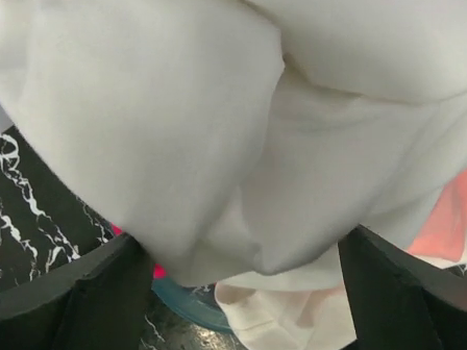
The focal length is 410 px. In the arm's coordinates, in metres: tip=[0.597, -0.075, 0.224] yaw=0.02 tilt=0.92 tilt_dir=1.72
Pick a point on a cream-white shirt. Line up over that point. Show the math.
Cream-white shirt: at (257, 99)
Where the gripper would land: (246, 229)
Offset right in the picture ≈ 0.012 m
Offset up in the picture ≈ 0.038 m
Picture right, in the arm's axes = (cos(yaw), sin(yaw)) = (cos(0.02), sin(0.02)) = (1.000, 0.020)
Picture up, in the arm's axes = (-sin(yaw), cos(yaw)) = (-0.020, 1.000)
Move = offset right × picture right + offset up × picture up = 0.012 × (1.000, 0.020) + 0.038 × (-0.020, 1.000) = (0.011, 0.038) m
Goal = tip + move = (0.597, -0.075) + (0.011, 0.038) = (0.608, -0.037) m
Length of the move = √(0.011² + 0.038²) = 0.040 m
Lined up before the move (within 0.02 m)? 0.040 ≥ 0.02, so no
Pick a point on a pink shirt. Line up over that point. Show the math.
Pink shirt: at (456, 215)
Where the gripper would land: (246, 229)
Offset right in the picture ≈ 0.092 m
Offset up in the picture ≈ 0.002 m
Picture right, in the arm's axes = (cos(yaw), sin(yaw)) = (cos(0.02), sin(0.02)) = (1.000, 0.020)
Picture up, in the arm's axes = (-sin(yaw), cos(yaw)) = (-0.020, 1.000)
Move = offset right × picture right + offset up × picture up = 0.092 × (1.000, 0.020) + 0.002 × (-0.020, 1.000) = (0.092, 0.004) m
Goal = tip + move = (0.597, -0.075) + (0.092, 0.004) = (0.689, -0.071) m
Length of the move = √(0.092² + 0.004²) = 0.092 m
Lined up before the move (within 0.02 m)? 0.092 ≥ 0.02, so no
